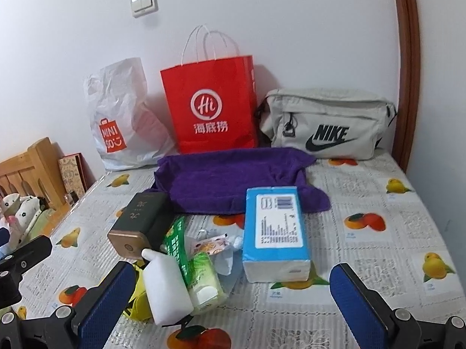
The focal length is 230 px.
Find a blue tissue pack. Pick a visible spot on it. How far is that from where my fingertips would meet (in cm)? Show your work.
Where the fingertips would meet: pixel (235, 261), depth ~ 12.9 cm
Blue tissue pack: pixel (275, 241), depth ~ 30.2 cm
Ahead = object depth - fingertip depth = 30.2 - 12.9 = 17.3 cm
Right of the fingertips ~ 5.5 cm
Down from the fingertips ~ 2.2 cm
Total distance = sqrt(ahead**2 + right**2 + down**2) = sqrt(17.3**2 + 5.5**2 + 2.2**2) = 18.3 cm
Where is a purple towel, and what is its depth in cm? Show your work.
Location: (200, 182)
Edge pixels: (154, 183), (306, 179)
Apparent span = sqrt((306 - 154)**2 + (183 - 179)**2) = 152 px
Physical span ~ 33.9 cm
Distance from the camera = focal length * physical span / apparent span = 230 * 33.9 / 152 = 51.3 cm
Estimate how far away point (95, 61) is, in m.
0.616
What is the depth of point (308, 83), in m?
0.600
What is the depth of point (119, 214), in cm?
49.4
